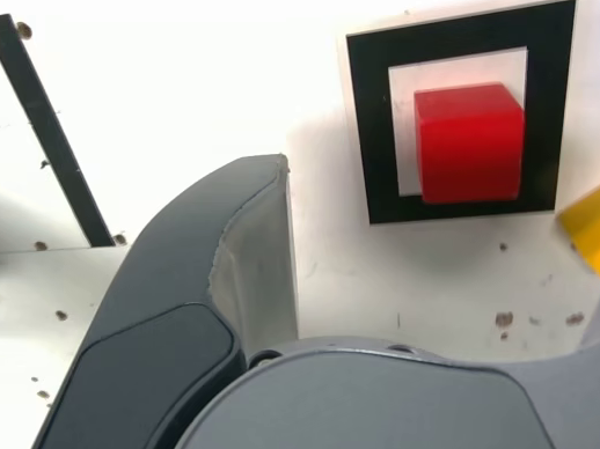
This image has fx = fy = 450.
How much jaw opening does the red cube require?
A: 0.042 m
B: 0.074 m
A
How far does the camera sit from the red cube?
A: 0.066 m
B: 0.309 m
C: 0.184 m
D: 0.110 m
C
